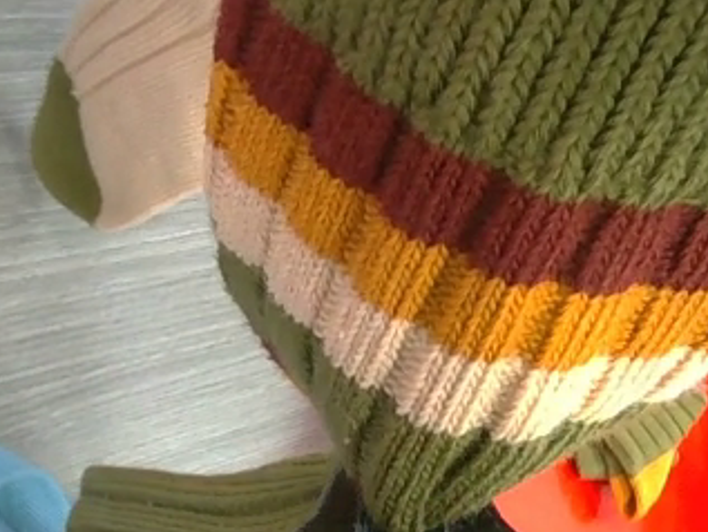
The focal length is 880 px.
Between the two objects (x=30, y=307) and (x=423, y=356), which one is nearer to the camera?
(x=423, y=356)

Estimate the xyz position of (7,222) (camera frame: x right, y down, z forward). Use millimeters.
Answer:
(-145, -17, 384)

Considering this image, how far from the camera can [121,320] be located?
0.395 meters

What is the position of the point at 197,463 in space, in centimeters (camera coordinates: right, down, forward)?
(-6.9, 8.9, 39.2)

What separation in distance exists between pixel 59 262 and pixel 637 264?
348 mm

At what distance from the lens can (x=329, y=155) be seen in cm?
8.5

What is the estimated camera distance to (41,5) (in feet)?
1.386

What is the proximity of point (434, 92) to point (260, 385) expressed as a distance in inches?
13.92

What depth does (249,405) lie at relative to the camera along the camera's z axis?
0.412 meters

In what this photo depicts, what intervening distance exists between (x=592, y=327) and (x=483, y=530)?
0.031 meters

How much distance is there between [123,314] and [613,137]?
1.147ft

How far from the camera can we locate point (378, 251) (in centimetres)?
8.4

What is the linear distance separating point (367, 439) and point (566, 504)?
1.402ft

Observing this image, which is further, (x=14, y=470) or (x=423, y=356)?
(x=14, y=470)

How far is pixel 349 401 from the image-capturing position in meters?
0.093

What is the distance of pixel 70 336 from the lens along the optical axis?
1.252ft

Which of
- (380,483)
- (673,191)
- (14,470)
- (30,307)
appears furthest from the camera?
(30,307)

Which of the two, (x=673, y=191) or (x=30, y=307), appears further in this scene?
(x=30, y=307)

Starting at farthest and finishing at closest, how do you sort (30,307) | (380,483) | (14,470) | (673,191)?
(30,307) → (14,470) → (380,483) → (673,191)

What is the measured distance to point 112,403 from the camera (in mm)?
382

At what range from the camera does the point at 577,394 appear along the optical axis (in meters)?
0.086

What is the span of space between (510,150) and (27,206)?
352 millimetres

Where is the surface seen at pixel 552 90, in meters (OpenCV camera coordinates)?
(0.016, -0.014, 0.070)
